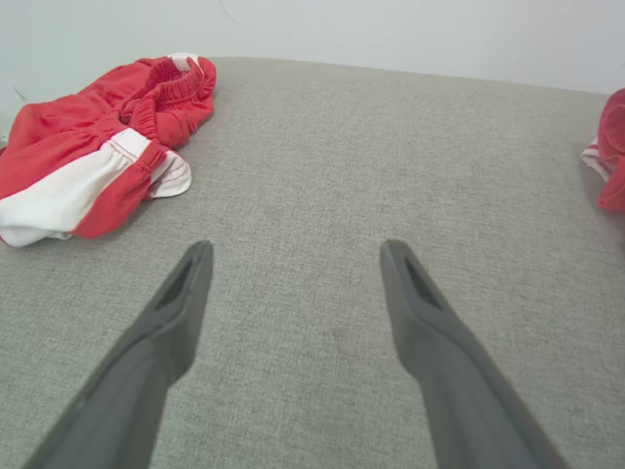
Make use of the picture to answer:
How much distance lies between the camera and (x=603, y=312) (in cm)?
20.0

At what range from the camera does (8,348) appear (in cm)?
18.7

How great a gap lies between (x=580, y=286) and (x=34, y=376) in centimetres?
27.0

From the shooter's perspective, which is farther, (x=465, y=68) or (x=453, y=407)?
(x=465, y=68)

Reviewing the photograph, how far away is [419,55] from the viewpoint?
61.5 centimetres

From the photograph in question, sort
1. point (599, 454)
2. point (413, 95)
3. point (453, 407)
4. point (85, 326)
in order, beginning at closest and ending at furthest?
point (453, 407) → point (599, 454) → point (85, 326) → point (413, 95)

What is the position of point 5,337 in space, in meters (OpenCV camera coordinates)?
(-0.152, 0.051, 0.191)

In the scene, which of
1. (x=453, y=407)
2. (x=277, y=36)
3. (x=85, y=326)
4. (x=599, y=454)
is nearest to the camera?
(x=453, y=407)

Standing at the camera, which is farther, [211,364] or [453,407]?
[211,364]

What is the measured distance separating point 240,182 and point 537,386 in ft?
0.648

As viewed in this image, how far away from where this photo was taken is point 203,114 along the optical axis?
1.077ft

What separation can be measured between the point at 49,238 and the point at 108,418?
0.215 meters

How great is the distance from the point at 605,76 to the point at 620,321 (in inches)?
21.24

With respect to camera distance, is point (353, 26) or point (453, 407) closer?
point (453, 407)

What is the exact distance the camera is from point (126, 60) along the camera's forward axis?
2.298ft

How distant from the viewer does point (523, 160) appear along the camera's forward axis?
0.290 metres

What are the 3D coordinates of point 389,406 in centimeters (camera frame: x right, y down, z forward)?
(3.3, 7.3, 17.2)

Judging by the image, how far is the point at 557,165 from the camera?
0.937ft

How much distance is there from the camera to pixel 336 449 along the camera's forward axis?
16.3cm

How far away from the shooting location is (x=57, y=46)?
706 millimetres

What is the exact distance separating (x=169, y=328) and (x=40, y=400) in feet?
0.472

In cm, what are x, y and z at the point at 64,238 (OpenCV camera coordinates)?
(-14.7, 0.2, 23.3)

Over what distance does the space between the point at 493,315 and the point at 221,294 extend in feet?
0.440
